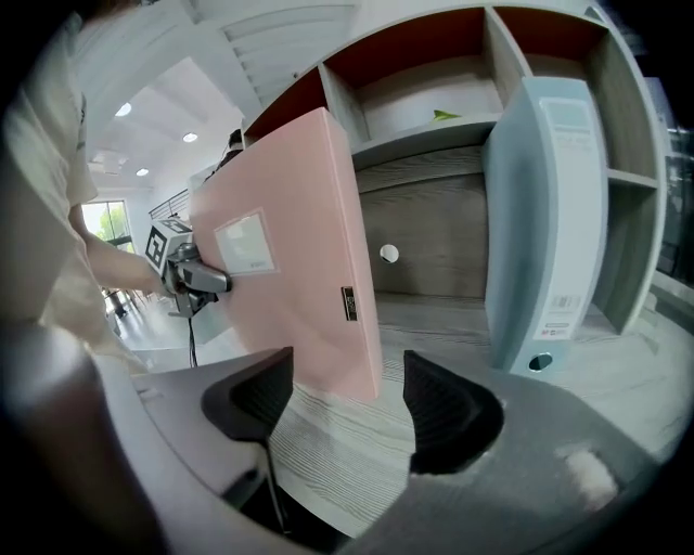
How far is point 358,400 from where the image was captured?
195 millimetres

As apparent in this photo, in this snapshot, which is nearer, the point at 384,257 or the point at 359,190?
the point at 359,190

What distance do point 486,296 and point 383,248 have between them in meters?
0.277

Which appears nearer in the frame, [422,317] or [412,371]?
[412,371]

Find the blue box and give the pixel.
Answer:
(542, 217)

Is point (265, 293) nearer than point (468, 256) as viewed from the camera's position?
Yes

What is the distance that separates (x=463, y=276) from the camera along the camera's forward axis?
33.8 cm

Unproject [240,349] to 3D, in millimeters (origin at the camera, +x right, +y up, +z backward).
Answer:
(-255, -186, -328)

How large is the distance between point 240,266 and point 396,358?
0.268m

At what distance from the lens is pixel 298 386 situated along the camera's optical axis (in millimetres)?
229

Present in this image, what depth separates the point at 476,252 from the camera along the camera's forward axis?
11.90 inches

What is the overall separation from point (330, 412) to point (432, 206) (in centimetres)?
41.7

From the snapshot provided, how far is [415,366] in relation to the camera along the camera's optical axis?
72 millimetres

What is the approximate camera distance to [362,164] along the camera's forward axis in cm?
30.3

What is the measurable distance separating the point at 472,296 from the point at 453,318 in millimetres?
97

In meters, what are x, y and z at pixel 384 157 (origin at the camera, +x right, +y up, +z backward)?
(0.072, 0.222, -0.278)

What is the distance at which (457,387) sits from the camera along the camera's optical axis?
46 mm

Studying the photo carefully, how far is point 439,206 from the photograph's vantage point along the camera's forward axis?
0.311 meters
